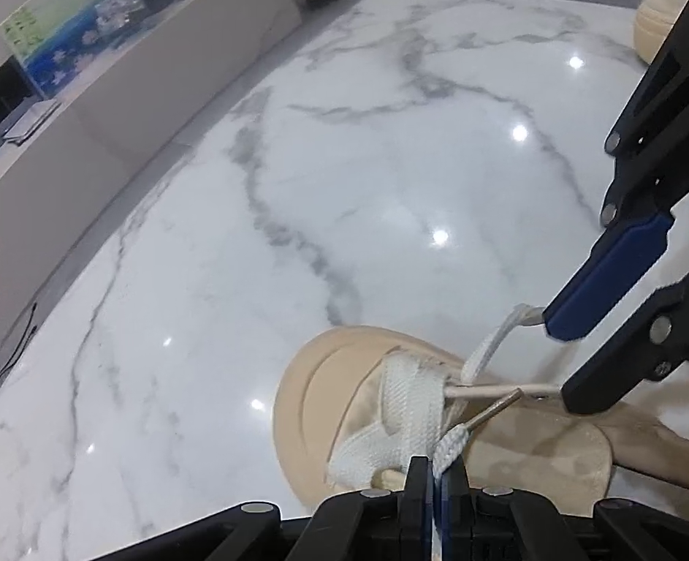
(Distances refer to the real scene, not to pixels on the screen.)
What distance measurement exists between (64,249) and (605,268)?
1.468 m

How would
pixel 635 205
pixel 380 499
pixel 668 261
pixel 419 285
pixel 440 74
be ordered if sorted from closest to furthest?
pixel 380 499, pixel 635 205, pixel 668 261, pixel 419 285, pixel 440 74

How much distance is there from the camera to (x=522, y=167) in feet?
1.208

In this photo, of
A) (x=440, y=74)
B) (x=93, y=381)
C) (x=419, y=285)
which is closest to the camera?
(x=419, y=285)

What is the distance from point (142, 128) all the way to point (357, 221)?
124.0cm

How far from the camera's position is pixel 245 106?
57.3 centimetres

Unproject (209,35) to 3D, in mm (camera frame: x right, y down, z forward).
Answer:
(-418, -719, 1463)

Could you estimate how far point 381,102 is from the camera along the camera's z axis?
48.2cm

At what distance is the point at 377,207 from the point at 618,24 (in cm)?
32.0

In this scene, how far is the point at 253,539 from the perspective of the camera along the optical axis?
0.086 meters

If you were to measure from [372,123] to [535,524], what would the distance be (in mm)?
417

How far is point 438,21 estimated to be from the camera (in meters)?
0.552

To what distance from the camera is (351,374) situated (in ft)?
0.794

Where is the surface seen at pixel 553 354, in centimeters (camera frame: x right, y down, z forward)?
(11.1, 3.9, 27.5)

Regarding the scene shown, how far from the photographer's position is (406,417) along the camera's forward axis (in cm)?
19.7

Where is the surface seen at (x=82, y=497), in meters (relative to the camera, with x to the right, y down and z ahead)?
(-0.196, 0.147, 0.339)

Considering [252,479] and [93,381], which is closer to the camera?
[252,479]

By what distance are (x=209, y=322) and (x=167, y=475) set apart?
0.114m

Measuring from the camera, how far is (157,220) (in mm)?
499

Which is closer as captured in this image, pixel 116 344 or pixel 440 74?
pixel 116 344

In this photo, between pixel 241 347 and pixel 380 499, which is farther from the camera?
pixel 241 347

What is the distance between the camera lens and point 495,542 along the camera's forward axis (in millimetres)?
97

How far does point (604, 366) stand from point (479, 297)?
0.172 meters
